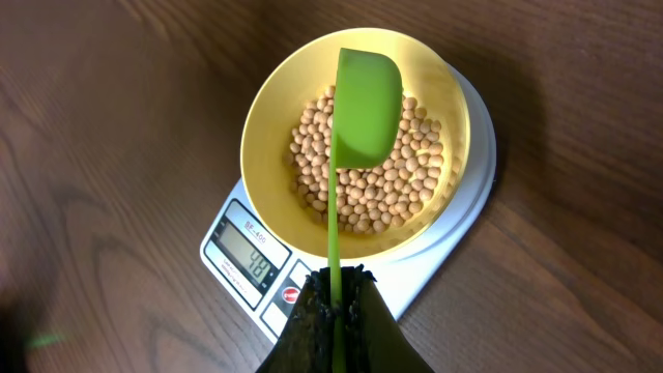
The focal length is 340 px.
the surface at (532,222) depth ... 202 millimetres
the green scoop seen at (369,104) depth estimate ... 122 millimetres
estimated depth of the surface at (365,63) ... 126 millimetres
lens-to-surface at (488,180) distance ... 194 millimetres
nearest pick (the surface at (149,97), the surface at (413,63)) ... the surface at (413,63)
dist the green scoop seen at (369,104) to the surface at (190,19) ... 319 millimetres
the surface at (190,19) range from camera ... 354 millimetres
